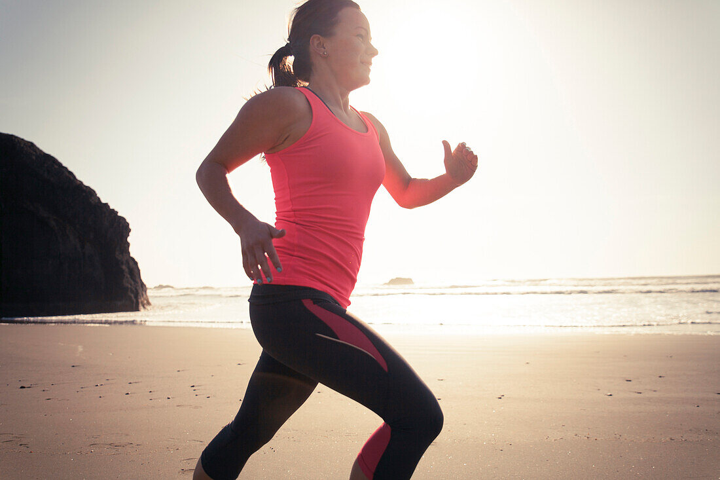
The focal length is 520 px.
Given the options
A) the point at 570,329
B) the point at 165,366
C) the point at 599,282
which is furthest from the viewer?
the point at 599,282

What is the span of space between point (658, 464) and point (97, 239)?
16.8m

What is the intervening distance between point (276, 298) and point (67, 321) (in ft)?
39.2

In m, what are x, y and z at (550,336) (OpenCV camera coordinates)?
(2.91, 1.47, 7.95)

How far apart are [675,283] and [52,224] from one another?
26.9m

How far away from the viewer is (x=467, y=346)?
22.6 feet

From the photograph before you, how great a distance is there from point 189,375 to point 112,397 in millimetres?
965

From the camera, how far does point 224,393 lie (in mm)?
4246

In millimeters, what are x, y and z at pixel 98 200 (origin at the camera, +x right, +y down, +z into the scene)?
(-8281, -1264, 16484)

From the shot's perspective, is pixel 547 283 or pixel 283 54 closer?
pixel 283 54

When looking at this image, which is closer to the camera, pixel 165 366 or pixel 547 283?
pixel 165 366

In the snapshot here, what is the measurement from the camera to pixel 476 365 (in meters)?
5.40

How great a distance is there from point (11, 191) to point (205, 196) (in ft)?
53.6

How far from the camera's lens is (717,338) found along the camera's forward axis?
274 inches

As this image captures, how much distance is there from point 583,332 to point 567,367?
12.0 ft

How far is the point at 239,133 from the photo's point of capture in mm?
1412

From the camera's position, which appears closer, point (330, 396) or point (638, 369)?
point (330, 396)

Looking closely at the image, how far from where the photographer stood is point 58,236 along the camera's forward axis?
15.0 metres

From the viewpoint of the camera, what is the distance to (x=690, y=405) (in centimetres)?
370

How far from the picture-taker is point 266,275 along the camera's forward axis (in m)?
1.27

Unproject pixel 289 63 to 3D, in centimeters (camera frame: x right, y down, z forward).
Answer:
(-26, -66, 195)

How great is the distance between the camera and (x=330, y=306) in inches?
53.7

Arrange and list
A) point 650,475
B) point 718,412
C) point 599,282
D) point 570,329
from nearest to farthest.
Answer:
point 650,475 → point 718,412 → point 570,329 → point 599,282
